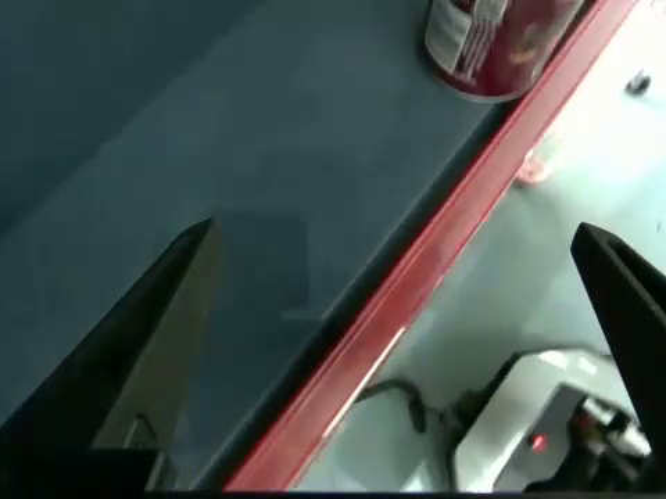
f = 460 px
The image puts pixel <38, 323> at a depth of 202 mm.
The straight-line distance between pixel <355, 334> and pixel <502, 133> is 129 mm.
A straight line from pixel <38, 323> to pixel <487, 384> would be 1007 mm long.
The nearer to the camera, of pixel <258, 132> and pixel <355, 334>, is pixel <355, 334>.
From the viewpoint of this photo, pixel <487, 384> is 1034 mm away.
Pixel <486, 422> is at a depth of 905 mm.
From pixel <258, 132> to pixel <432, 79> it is 95 mm.
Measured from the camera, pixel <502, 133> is 230 mm away.
